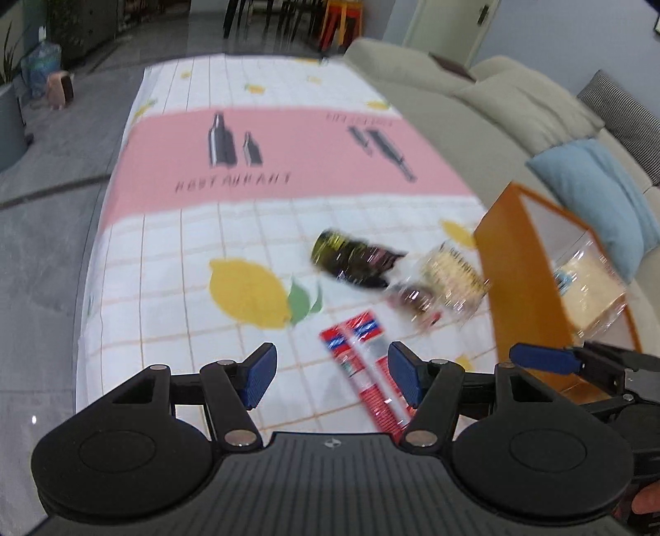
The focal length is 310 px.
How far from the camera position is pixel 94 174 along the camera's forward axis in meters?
0.853

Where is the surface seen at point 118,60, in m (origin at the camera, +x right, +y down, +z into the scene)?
(-1.799, -1.808, 1.612)

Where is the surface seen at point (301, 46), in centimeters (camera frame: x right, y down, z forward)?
(-30.6, -227.0, 240.7)

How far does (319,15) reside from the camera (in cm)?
221.7

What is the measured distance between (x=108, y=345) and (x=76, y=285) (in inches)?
24.38

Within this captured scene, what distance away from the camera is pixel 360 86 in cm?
73.6

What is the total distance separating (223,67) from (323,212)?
1.996ft

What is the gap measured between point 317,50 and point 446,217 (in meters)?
2.829

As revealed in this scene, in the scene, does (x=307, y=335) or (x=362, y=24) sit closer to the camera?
(x=307, y=335)

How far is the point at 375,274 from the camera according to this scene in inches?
12.89

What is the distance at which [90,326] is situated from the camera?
0.795 feet

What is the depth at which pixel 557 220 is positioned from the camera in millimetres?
395

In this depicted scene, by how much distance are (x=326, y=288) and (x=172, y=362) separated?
17.4cm

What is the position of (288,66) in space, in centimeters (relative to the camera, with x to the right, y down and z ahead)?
(-12.7, -60.3, 73.0)

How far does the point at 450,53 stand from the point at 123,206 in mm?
2960

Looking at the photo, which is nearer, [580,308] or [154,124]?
[580,308]

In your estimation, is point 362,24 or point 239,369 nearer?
point 239,369

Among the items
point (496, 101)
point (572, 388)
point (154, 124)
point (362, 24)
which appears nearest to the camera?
point (572, 388)

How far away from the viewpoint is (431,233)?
0.425 metres

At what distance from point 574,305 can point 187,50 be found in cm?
292.9

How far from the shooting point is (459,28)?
1883 millimetres

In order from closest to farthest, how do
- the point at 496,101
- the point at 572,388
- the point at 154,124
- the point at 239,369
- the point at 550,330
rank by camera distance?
the point at 239,369, the point at 572,388, the point at 550,330, the point at 154,124, the point at 496,101

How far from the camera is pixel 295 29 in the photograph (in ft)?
8.513
